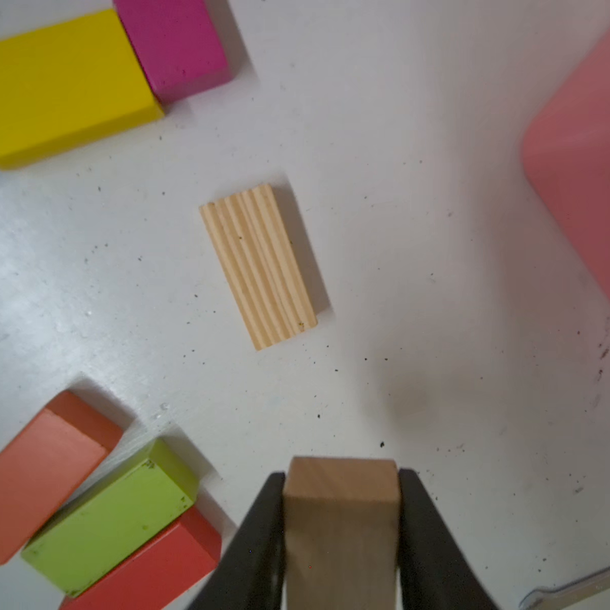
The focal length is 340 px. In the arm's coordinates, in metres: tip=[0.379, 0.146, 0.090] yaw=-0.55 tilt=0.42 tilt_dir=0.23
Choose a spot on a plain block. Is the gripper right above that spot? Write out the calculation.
Plain block: pixel (342, 528)
Where the gripper would land: (338, 493)
Gap right in the picture ~ -0.003 m
Gap up in the picture ~ 0.003 m
Picture right, in the arm's axes = (cos(yaw), sin(yaw)) = (cos(-0.55), sin(-0.55)) = (0.853, -0.523)
Picture up, in the arm's axes = (-sin(yaw), cos(yaw)) = (0.523, 0.853)
Move = gap right * picture right + gap up * picture up = -0.003 * (0.853, -0.523) + 0.003 * (0.523, 0.853) = (-0.001, 0.004) m
Target = tip + move = (0.379, 0.146) + (-0.001, 0.004) = (0.378, 0.150) m
Distance to move = sqrt((-0.001)**2 + 0.004**2) = 0.004 m
Lined up (within 0.02 m)? 0.004 < 0.02, so yes
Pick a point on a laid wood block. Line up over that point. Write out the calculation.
Laid wood block: pixel (259, 267)
Where the gripper would land: (338, 493)
Gap right in the picture ~ -0.014 m
Gap up in the picture ~ 0.054 m
Picture right, in the arm's axes = (cos(yaw), sin(yaw)) = (cos(-0.55), sin(-0.55)) = (0.853, -0.523)
Picture up, in the arm's axes = (-sin(yaw), cos(yaw)) = (0.523, 0.853)
Move = gap right * picture right + gap up * picture up = -0.014 * (0.853, -0.523) + 0.054 * (0.523, 0.853) = (0.016, 0.053) m
Target = tip + move = (0.379, 0.146) + (0.016, 0.053) = (0.395, 0.199) m
Distance to move = sqrt(0.016**2 + 0.053**2) = 0.055 m
Lined up to begin with (within 0.02 m)? 0.055 >= 0.02, so no
